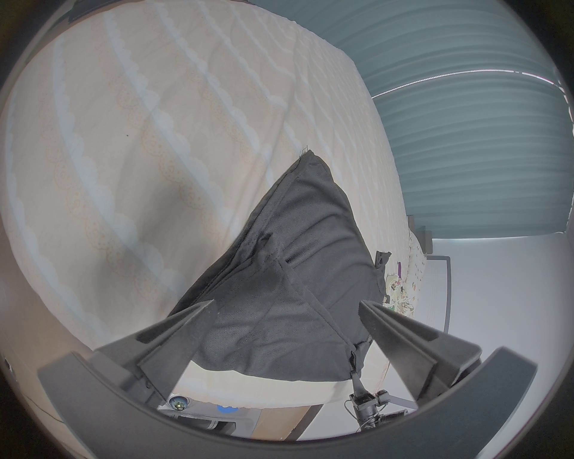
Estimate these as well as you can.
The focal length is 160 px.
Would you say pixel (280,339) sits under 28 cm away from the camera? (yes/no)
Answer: Yes.
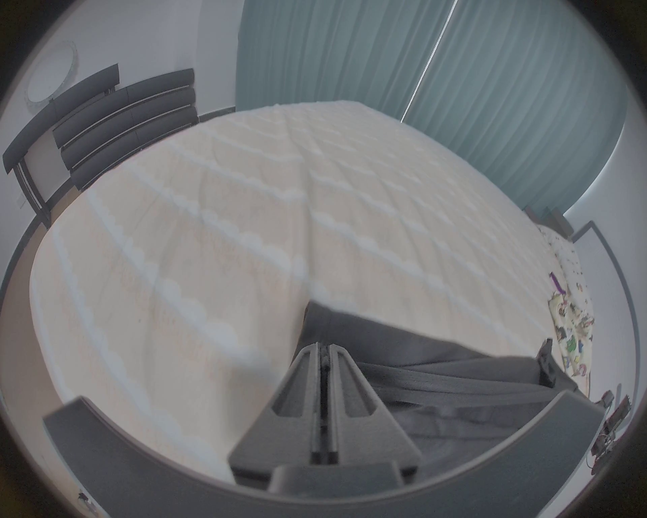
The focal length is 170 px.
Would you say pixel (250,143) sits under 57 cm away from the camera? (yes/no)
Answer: Yes.
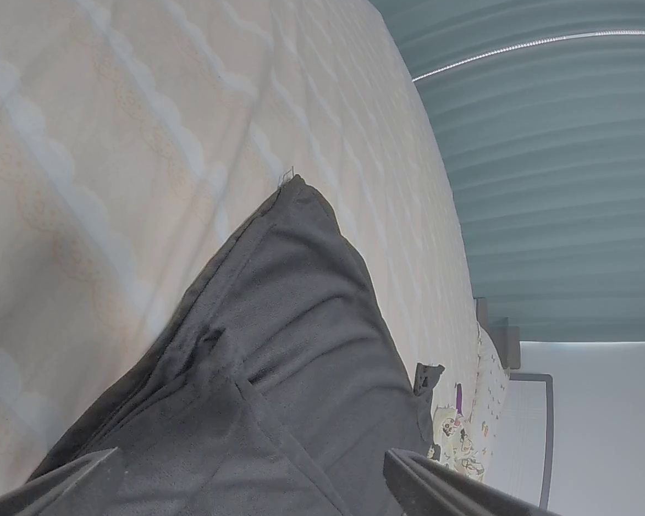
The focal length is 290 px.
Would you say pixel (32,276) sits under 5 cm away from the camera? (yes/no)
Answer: No.
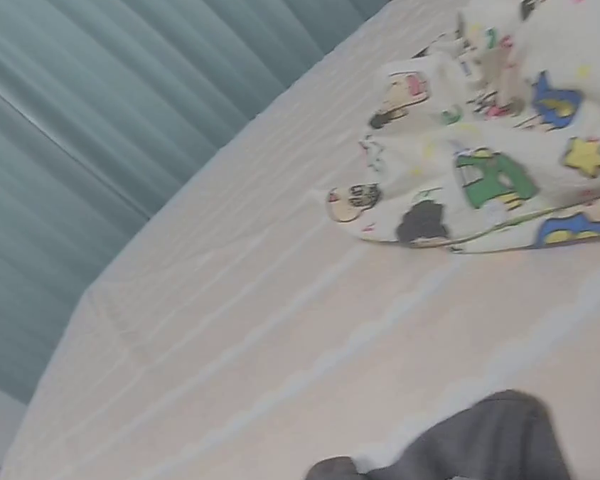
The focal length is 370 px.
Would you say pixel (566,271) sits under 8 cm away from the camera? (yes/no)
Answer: No.
